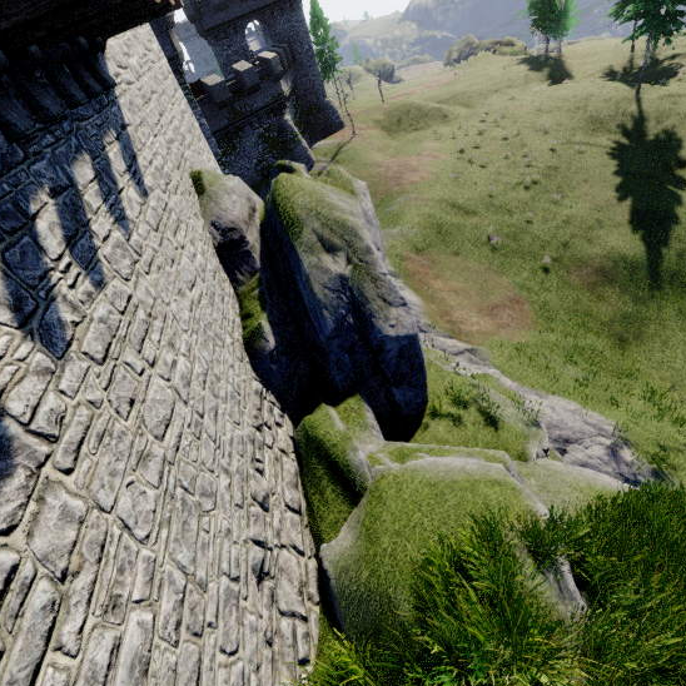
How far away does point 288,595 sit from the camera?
6.81m

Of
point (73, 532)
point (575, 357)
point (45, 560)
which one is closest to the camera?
point (45, 560)

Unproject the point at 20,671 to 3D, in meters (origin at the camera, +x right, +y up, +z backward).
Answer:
(-2.04, -2.06, -2.58)

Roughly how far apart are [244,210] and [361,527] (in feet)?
28.7

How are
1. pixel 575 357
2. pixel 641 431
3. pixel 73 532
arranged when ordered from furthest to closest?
pixel 575 357 > pixel 641 431 > pixel 73 532

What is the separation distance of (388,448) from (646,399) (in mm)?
16109

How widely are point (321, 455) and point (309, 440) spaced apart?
439 millimetres

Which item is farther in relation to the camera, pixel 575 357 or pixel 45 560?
pixel 575 357

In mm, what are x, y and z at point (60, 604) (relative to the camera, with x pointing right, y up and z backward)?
(-2075, -1906, -2981)

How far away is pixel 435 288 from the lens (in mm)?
23042

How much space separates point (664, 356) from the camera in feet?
73.3

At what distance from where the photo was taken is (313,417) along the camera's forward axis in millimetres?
9543

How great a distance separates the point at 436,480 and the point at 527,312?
18036mm

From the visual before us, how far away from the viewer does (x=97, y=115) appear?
6.16m

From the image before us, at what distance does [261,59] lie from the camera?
32.8 meters

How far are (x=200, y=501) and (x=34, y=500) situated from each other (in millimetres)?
2602

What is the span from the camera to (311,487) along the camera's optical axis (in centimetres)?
867

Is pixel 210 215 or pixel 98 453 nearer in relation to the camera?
pixel 98 453

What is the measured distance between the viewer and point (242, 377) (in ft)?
29.3

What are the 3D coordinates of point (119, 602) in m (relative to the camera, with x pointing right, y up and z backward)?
(-1.94, -2.23, -3.53)

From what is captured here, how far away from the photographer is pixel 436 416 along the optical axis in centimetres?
1239

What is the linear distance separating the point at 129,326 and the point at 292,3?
46138 mm

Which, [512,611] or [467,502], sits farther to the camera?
[467,502]
